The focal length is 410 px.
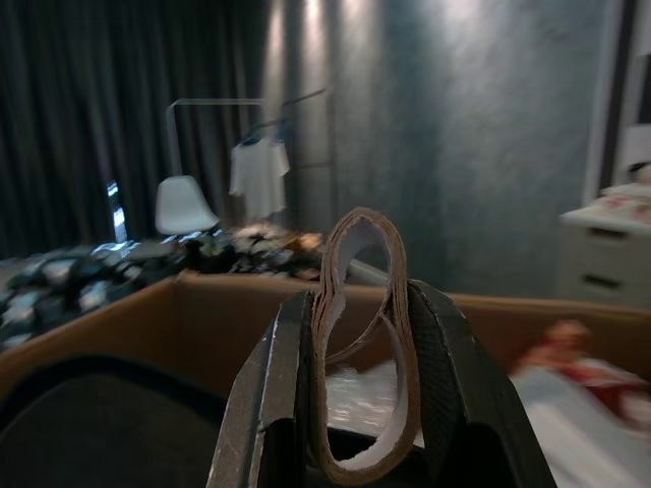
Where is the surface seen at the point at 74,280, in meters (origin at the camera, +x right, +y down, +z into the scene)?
(-0.716, 0.117, 1.171)

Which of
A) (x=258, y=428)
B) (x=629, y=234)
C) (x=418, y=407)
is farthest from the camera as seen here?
(x=629, y=234)

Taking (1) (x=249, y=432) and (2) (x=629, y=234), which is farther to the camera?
(2) (x=629, y=234)

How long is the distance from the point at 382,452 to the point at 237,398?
4.0 centimetres

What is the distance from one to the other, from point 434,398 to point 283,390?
3.0cm

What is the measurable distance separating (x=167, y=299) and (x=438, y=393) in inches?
34.32

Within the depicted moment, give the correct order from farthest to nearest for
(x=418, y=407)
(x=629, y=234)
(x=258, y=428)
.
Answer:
(x=629, y=234)
(x=418, y=407)
(x=258, y=428)

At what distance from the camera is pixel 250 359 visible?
81mm

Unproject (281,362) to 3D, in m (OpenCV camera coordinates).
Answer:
(-0.008, 0.023, 0.077)

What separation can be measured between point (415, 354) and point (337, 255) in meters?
0.032

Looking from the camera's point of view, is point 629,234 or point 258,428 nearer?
point 258,428

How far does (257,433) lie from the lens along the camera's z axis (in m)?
0.065

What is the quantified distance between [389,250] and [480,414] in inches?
2.03

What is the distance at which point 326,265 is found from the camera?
10.8 cm

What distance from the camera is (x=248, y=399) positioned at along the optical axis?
7.2 centimetres

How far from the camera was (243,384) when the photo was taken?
75 millimetres

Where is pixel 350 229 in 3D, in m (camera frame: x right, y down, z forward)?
(0.007, -0.003, 0.113)

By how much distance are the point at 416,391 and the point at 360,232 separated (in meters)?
0.044

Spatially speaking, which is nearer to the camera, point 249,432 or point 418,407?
point 249,432

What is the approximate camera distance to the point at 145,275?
1.116 meters

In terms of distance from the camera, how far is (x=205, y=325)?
85.6cm

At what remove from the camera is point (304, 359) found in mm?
81

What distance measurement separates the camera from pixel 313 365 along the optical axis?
0.286ft
